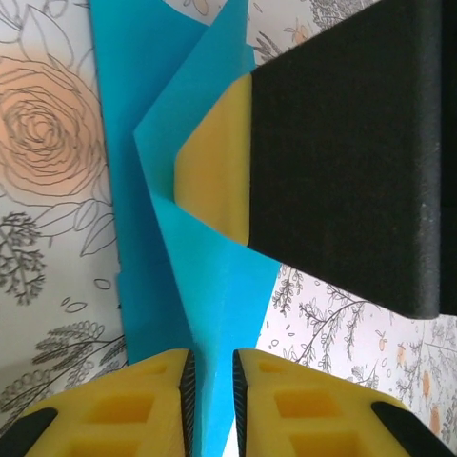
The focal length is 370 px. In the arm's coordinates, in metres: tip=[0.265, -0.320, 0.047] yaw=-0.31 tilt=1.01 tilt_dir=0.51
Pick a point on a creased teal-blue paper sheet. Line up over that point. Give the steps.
Creased teal-blue paper sheet: pixel (202, 300)
Where the gripper would land: (144, 356)
Offset right in the image ≈ 0.012 m
Offset up in the image ≈ 0.016 m
Image right, in the arm's axes = (cos(yaw), sin(yaw)) = (cos(-0.31), sin(-0.31)) = (0.952, -0.305)
Image up, in the arm's axes = (-sin(yaw), cos(yaw)) = (0.305, 0.952)
Move = offset right * image right + offset up * image up = 0.012 * (0.952, -0.305) + 0.016 * (0.305, 0.952) = (0.016, 0.012) m
Target = tip + move = (0.265, -0.320) + (0.016, 0.012) = (0.281, -0.308) m
Distance to move = sqrt(0.016^2 + 0.012^2) = 0.02000 m
Lined up already (within 0.02 m)? 0.02000 >= 0.02, so no
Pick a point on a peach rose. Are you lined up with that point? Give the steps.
Peach rose: pixel (30, 119)
Where the gripper would land: (144, 356)
Offset right in the image ≈ -0.038 m
Offset up in the image ≈ 0.064 m
Image right, in the arm's axes = (cos(yaw), sin(yaw)) = (cos(-0.31), sin(-0.31)) = (0.952, -0.305)
Image up, in the arm's axes = (-sin(yaw), cos(yaw)) = (0.305, 0.952)
Move = offset right * image right + offset up * image up = -0.038 * (0.952, -0.305) + 0.064 * (0.305, 0.952) = (-0.017, 0.073) m
Target = tip + move = (0.265, -0.320) + (-0.017, 0.073) = (0.248, -0.247) m
Distance to move = sqrt((-0.017)^2 + 0.073^2) = 0.075 m
Lined up (within 0.02 m)? 0.075 >= 0.02, so no
